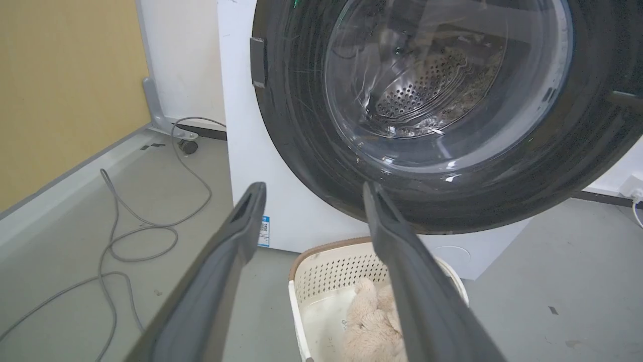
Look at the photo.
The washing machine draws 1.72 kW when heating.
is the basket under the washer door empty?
No, there's a fluffy item in it.

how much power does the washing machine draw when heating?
It draws 1.72 kW when heating.

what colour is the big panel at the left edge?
Yellowish tan

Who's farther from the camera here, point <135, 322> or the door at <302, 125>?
Point <135, 322>

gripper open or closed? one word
Open

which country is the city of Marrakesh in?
Morocco

